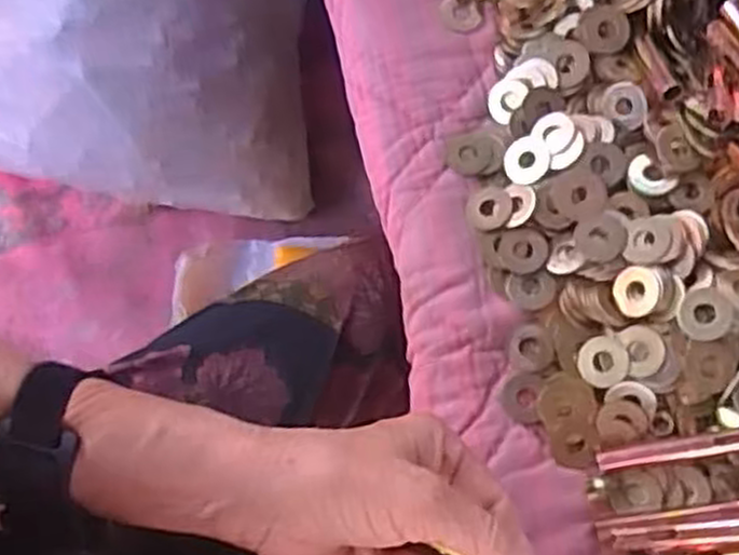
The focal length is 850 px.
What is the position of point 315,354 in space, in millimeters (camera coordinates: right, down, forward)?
(-29, 42, 460)

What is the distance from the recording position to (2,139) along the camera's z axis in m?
0.887

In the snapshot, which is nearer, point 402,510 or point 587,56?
point 402,510

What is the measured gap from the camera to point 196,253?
97.6 cm

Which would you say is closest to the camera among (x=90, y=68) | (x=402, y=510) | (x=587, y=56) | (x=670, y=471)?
(x=402, y=510)

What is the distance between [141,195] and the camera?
2.991 ft

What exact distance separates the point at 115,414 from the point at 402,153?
8.18 inches

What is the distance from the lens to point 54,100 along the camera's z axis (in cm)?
80.6

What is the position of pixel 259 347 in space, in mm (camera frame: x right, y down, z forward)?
(-60, 38, 467)

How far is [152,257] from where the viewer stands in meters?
1.050

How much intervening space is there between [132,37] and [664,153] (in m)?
0.504

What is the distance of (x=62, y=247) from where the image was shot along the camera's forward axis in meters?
1.022

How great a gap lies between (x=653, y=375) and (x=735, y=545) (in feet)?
0.277

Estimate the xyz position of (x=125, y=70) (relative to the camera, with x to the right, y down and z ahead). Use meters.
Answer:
(-0.223, -0.189, 0.776)

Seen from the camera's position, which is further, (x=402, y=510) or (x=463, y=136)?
(x=463, y=136)

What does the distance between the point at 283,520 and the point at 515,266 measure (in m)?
0.184

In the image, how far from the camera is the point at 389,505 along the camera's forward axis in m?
0.329

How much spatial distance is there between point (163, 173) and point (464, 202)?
1.620ft

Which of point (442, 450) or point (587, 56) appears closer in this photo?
point (442, 450)

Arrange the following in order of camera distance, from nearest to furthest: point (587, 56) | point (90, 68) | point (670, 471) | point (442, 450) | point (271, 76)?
1. point (442, 450)
2. point (670, 471)
3. point (587, 56)
4. point (90, 68)
5. point (271, 76)

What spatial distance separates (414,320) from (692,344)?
0.136 m

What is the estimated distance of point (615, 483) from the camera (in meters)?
0.424

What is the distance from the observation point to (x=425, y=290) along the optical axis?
1.446 ft
